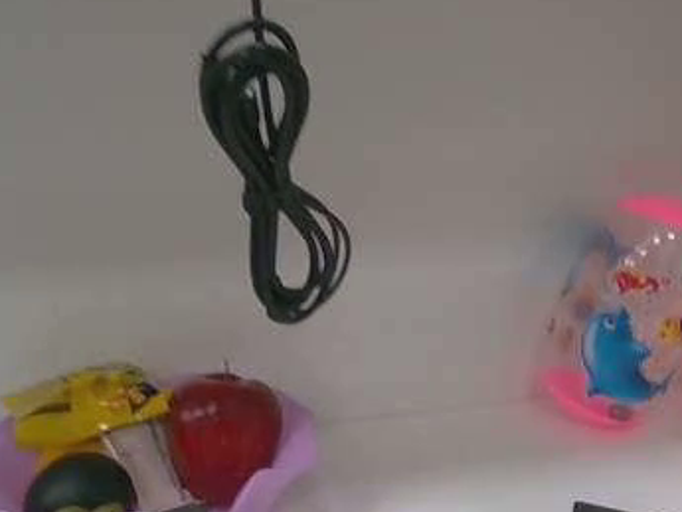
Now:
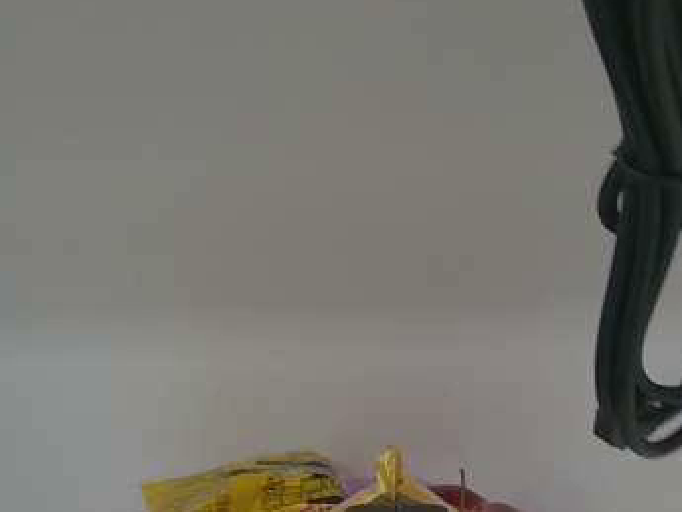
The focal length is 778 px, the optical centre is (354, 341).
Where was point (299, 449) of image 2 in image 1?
[115, 360]
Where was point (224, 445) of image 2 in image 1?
[60, 363]
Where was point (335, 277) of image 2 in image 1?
[132, 235]
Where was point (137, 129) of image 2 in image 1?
out of view
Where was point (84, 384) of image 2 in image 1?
out of view
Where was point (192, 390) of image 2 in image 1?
[32, 324]
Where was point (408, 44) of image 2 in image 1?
[170, 70]
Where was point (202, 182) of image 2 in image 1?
[27, 171]
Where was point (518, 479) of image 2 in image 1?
[275, 368]
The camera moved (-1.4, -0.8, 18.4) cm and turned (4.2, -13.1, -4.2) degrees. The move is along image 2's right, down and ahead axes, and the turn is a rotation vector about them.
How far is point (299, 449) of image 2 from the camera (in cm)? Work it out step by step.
Same point in image 1: (115, 360)
Lens distortion: small
Without the rotation = (115, 360) rotated by (-4.2, 13.1, 4.2) degrees = (297, 405)
Shift in y = 405 - 449 = -44 px
Pixels from centre = 405 - 341 = 64 px
Depth = (focal length · move down - pixels from centre · move ahead) / shift = (778 · (-0.8) - 64 · 18.4) / (-44) = (-622.4 - 1177.6) / (-44) = -1800 / (-44) = 40.9 cm
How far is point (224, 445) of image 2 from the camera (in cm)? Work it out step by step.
Same point in image 1: (60, 363)
Lens distortion: small
Without the rotation = (60, 363) rotated by (-4.2, 13.1, 4.2) degrees = (247, 403)
Shift in y = 403 - 445 = -42 px
Pixels from centre = 403 - 341 = 62 px
Depth = (focal length · move down - pixels from centre · move ahead) / shift = (778 · (-0.8) - 62 · 18.4) / (-42) = (-622.4 - 1140.8) / (-42) = -1763.2 / (-42) = 42.0 cm
